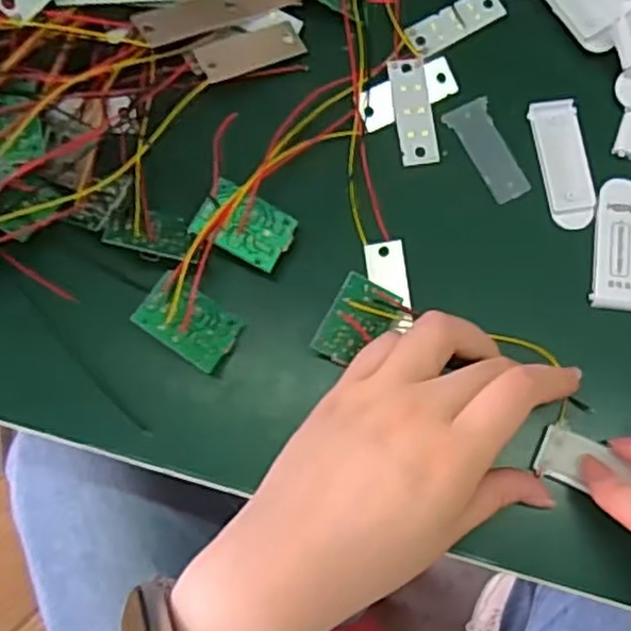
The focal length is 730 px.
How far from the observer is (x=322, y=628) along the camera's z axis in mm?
252

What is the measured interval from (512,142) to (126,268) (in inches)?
6.81

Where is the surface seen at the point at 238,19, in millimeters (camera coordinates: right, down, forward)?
(-29, -125, 338)

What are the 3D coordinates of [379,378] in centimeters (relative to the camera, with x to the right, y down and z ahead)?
(2.5, 2.4, 27.5)

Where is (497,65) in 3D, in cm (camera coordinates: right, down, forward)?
(8.4, -11.3, 33.3)

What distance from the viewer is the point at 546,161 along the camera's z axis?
0.320 m

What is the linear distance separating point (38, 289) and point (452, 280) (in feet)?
0.551

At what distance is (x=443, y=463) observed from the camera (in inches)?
9.64

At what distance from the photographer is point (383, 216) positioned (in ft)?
1.047

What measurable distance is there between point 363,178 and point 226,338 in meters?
0.090

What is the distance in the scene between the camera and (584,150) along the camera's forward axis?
0.316 m

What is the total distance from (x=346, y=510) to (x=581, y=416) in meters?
0.113

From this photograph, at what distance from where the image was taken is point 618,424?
29.1 centimetres

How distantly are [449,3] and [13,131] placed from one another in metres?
0.191

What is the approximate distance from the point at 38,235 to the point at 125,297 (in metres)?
0.041

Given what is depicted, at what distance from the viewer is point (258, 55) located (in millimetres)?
332

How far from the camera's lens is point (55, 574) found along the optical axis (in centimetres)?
45.3

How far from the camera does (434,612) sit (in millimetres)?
989
